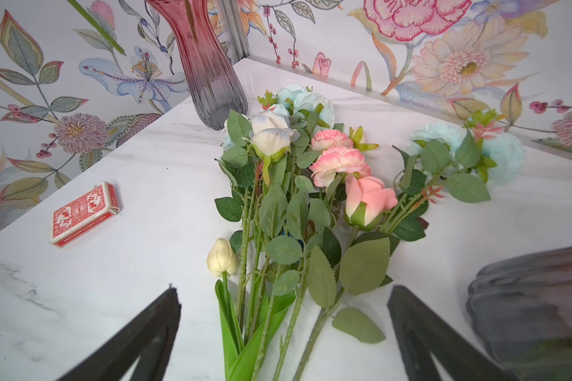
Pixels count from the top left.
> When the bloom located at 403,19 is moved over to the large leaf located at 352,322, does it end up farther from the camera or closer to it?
closer
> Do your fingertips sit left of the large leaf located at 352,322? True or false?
true
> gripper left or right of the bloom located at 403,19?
left
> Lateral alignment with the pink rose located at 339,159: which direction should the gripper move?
right
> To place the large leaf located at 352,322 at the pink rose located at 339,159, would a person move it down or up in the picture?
up
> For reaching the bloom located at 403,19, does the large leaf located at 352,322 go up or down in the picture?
up
